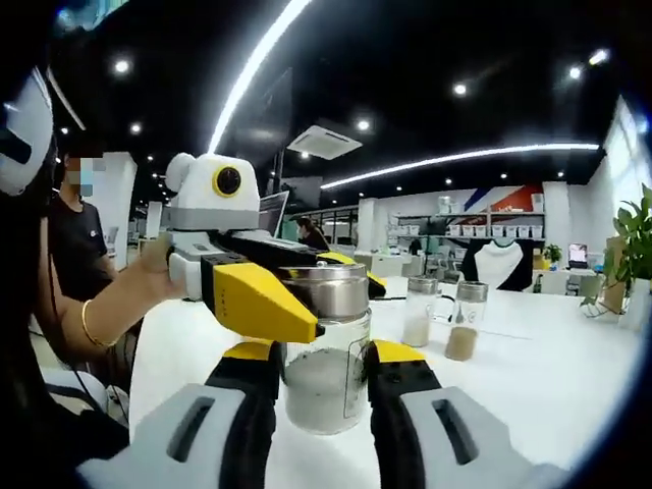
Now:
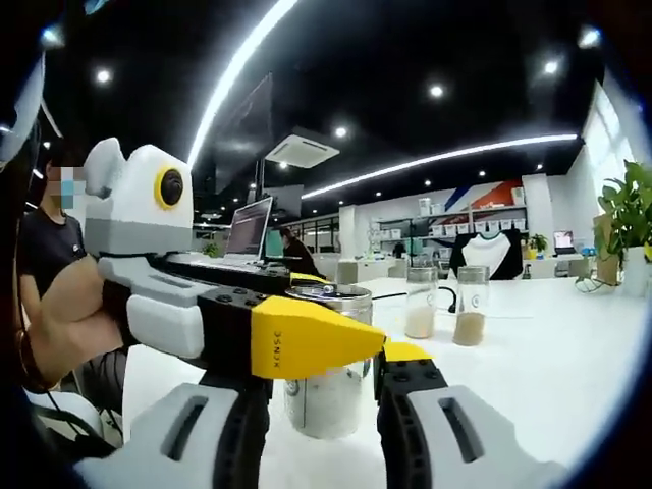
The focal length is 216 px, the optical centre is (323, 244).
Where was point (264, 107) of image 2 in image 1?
[284, 100]
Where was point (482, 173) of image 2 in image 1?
[503, 175]
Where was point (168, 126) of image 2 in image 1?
[189, 115]
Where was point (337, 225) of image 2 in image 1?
[356, 217]
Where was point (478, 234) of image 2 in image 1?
[492, 241]
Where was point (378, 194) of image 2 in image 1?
[398, 188]
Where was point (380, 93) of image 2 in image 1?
[404, 88]
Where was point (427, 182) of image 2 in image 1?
[448, 181]
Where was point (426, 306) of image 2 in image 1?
[423, 315]
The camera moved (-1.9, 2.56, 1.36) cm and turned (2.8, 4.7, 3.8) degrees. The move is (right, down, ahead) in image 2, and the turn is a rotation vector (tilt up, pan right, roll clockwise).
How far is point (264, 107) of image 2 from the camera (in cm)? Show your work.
In image 1: (284, 100)
Lens distortion: too large to triangulate
Depth ~ 65.0 cm
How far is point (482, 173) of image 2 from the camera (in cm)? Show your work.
In image 1: (503, 175)
Lens distortion: too large to triangulate
Depth ~ 378.6 cm
